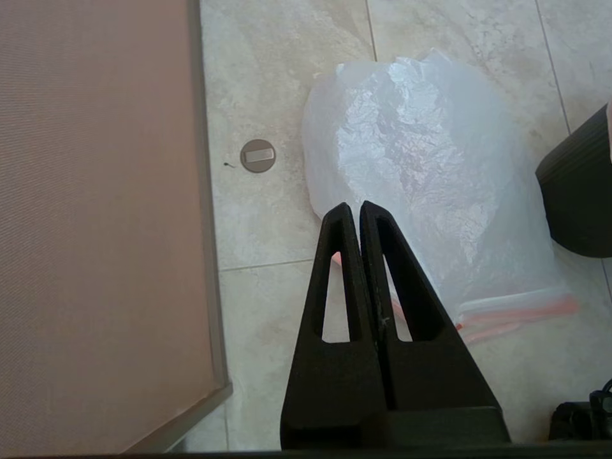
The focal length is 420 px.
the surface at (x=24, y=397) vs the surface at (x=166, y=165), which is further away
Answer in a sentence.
The surface at (x=166, y=165) sits farther back.

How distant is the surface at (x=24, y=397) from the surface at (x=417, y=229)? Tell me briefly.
Roughly 42.9 cm.

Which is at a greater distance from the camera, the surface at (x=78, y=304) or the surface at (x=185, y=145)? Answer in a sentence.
That's the surface at (x=185, y=145).

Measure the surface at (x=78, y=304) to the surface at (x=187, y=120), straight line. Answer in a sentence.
I'd say 36.4 cm.

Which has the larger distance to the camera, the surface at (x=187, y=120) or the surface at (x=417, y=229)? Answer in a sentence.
The surface at (x=187, y=120) is more distant.

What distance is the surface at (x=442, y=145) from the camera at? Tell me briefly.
Approximately 54.2 cm.

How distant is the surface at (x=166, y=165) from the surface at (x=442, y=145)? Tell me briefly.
Around 34.8 cm.

